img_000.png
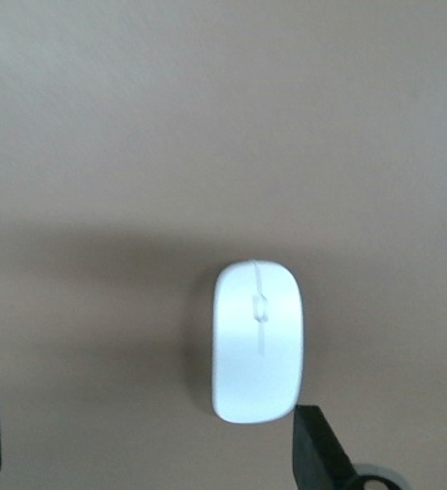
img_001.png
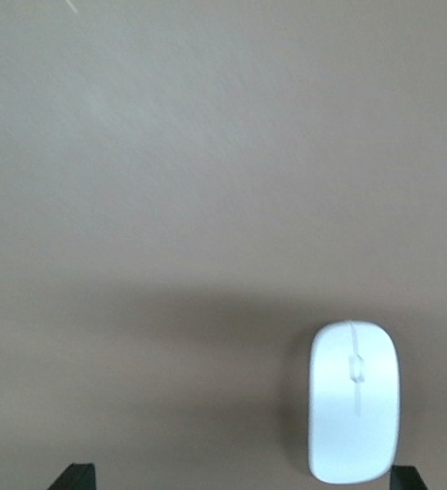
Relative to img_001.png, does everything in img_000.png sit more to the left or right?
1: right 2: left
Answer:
2
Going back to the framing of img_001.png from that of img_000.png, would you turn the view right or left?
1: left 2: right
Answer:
1
